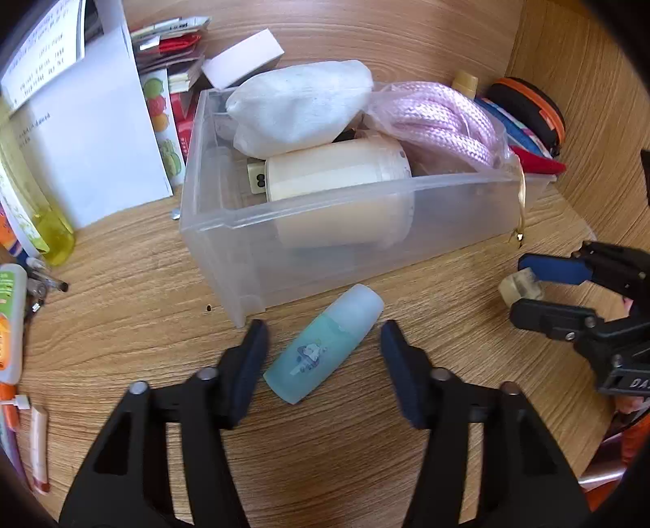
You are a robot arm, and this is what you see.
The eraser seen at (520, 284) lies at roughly 110 millimetres from the camera.
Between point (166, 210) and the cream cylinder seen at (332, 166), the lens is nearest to the cream cylinder seen at (332, 166).
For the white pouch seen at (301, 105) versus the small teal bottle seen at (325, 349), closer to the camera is the white pouch.
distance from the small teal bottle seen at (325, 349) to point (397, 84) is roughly 123 millimetres
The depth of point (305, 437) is 94 millimetres.
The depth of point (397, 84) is 85 millimetres.
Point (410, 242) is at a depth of 126 millimetres.
